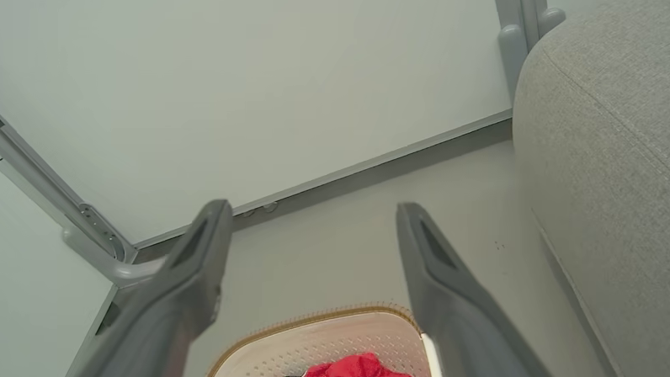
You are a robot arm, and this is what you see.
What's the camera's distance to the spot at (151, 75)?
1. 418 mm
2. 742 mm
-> 2
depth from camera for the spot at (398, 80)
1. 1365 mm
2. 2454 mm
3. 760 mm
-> 3
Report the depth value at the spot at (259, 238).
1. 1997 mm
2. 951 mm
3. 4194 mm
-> 2
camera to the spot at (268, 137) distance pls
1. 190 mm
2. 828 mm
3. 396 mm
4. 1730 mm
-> 2
